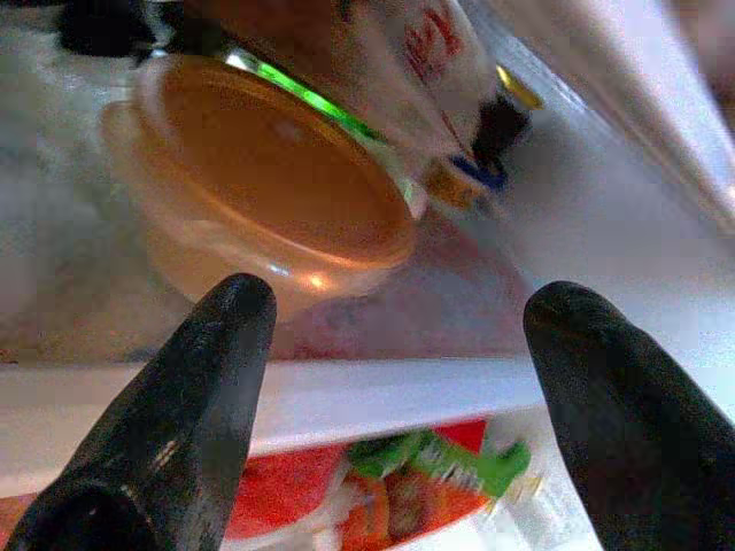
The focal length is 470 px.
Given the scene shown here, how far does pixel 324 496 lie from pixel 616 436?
340 millimetres

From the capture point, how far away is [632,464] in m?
0.067

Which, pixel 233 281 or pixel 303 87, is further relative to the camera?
pixel 303 87

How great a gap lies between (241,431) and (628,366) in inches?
2.44

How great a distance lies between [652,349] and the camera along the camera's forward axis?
0.073m

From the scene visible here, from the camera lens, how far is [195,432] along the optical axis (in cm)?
6.0

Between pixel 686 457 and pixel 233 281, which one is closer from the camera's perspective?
pixel 686 457

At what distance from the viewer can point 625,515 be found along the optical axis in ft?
0.226

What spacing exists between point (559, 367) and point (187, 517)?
0.067 m

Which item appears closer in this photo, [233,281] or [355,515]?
[233,281]

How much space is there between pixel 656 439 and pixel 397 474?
41.6 centimetres

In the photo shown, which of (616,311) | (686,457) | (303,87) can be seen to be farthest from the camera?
(303,87)

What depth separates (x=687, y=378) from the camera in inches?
2.71

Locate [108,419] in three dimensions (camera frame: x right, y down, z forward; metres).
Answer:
(-0.035, 0.019, 0.060)

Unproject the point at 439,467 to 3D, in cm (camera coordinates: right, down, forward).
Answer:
(6.3, 18.5, 44.6)

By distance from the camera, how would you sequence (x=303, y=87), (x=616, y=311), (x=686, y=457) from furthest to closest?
(x=303, y=87)
(x=616, y=311)
(x=686, y=457)

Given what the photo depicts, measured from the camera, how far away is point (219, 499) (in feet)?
0.224

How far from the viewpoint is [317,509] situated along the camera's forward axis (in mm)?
375

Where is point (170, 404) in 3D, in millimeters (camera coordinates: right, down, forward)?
(-27, 17, 61)

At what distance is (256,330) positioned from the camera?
0.279 feet

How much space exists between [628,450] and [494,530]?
0.534 meters

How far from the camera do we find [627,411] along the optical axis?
0.067m
